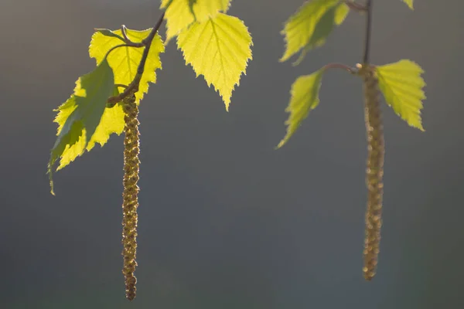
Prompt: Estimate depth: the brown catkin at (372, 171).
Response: 22.2 cm

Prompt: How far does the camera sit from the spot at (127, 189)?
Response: 27.6 cm

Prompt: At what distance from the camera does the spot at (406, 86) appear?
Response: 25.5 cm

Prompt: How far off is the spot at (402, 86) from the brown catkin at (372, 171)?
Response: 4.4 cm

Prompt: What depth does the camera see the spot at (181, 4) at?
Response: 26.5 cm

